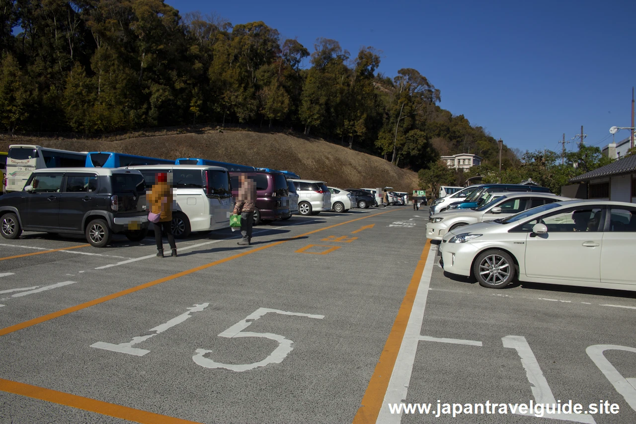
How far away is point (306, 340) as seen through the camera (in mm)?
4699

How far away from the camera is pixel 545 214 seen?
7281 millimetres

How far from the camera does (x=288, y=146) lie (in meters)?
66.4

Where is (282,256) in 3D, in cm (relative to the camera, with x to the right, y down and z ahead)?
(-81, 103, 985)

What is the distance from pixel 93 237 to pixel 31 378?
23.2 feet

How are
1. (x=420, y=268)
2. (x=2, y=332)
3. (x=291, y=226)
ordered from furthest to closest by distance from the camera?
(x=291, y=226), (x=420, y=268), (x=2, y=332)

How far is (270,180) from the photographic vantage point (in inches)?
615

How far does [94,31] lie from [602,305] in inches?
2245

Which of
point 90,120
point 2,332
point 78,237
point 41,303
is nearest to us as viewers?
point 2,332

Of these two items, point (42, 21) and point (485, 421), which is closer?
point (485, 421)

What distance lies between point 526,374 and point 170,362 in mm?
3365

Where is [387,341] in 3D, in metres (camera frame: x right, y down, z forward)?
(0.78, 1.44, 4.78)

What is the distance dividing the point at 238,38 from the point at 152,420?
67.8 m

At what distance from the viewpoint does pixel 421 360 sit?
4.27m

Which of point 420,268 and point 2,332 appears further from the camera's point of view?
point 420,268

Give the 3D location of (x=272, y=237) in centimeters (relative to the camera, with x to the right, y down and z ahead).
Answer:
(-140, 79, 1302)

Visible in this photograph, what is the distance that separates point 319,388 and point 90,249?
8316mm

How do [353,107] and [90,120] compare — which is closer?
[90,120]

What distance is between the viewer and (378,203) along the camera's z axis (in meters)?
38.7

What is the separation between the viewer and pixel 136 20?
51.0 metres

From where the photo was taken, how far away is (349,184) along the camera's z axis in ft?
219

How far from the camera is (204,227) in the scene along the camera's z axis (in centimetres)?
1155

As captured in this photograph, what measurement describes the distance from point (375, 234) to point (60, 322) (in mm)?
11079
